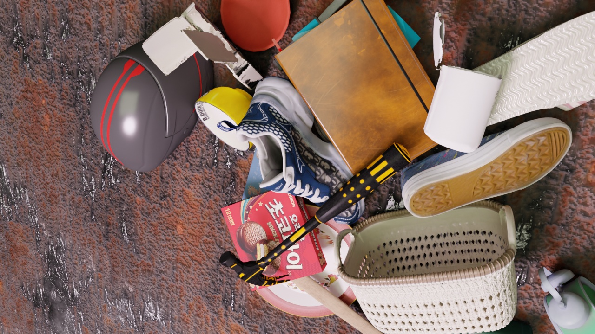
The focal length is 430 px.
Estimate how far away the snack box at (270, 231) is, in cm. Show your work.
Edges: (260, 194), (291, 280)
Real size across the view ≈ 15.6 cm
Size in pixels = √((291 - 260)² + (280 - 194)²) = 91 px
Depth = focal length × real size / size in pixels = 430 × 15.6 / 91 = 73.7 cm
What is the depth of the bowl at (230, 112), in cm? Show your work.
Edges: (237, 88), (237, 149)
Real size across the view ≈ 10.4 cm
Size in pixels = 149 - 88 = 61 px
Depth = focal length × real size / size in pixels = 430 × 10.4 / 61 = 73.3 cm
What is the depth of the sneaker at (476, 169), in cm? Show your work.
Edges: (407, 210), (571, 132)
Real size across the view ≈ 25.8 cm
Size in pixels = √((571 - 407)² + (210 - 132)²) = 182 px
Depth = focal length × real size / size in pixels = 430 × 25.8 / 182 = 61.0 cm
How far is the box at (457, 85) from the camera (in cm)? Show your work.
Edges: (439, 14), (428, 137)
Real size across the view ≈ 16.0 cm
Size in pixels = √((439 - 428)² + (137 - 14)²) = 123 px
Depth = focal length × real size / size in pixels = 430 × 16.0 / 123 = 55.9 cm
